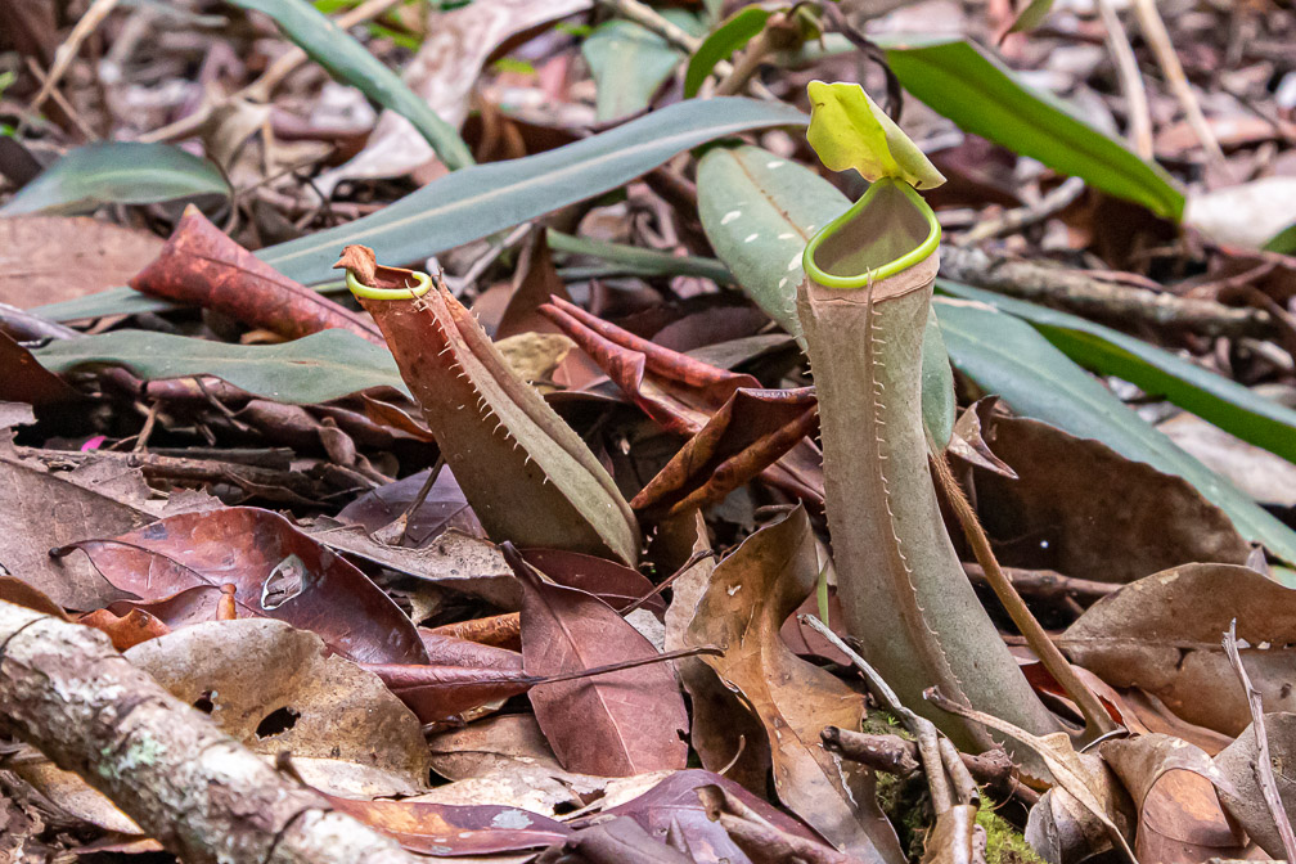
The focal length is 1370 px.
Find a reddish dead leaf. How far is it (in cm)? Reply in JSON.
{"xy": [260, 576], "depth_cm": 28.2}
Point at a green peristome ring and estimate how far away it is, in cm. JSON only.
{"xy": [886, 266], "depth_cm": 24.6}
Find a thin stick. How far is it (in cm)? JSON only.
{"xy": [1018, 606], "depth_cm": 27.1}
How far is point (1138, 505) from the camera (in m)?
0.334
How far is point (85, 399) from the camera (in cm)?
35.3
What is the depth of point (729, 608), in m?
0.272
